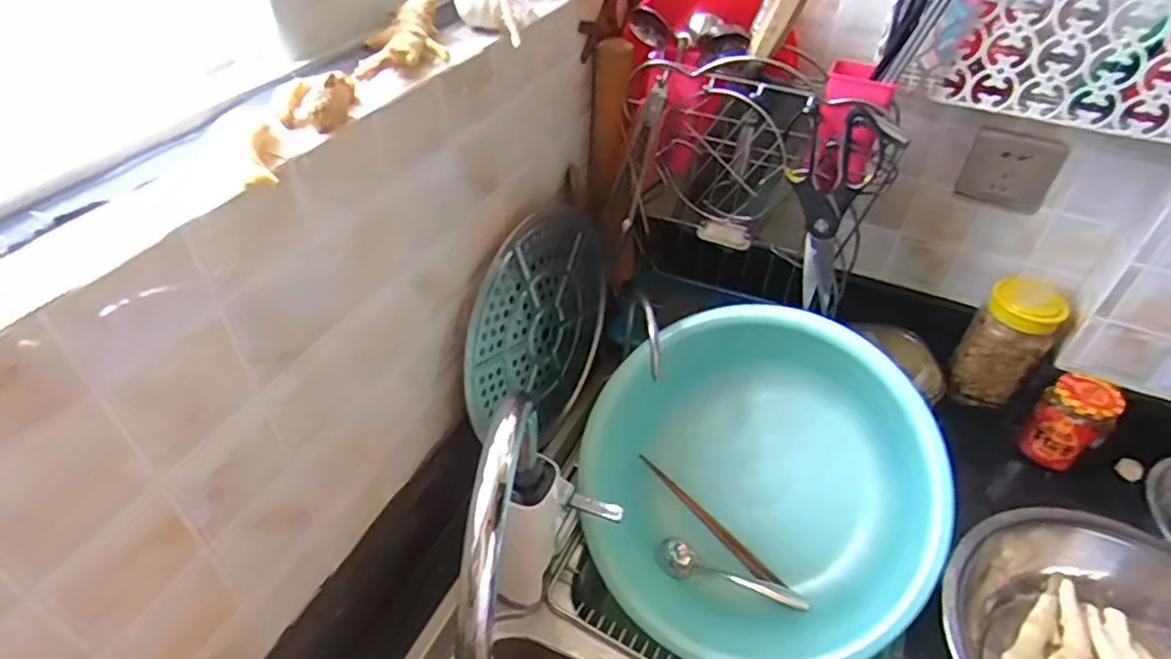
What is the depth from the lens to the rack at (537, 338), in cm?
74.8
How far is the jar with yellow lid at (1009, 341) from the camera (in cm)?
83.3
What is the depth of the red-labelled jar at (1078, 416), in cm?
78.3
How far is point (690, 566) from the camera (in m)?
0.769
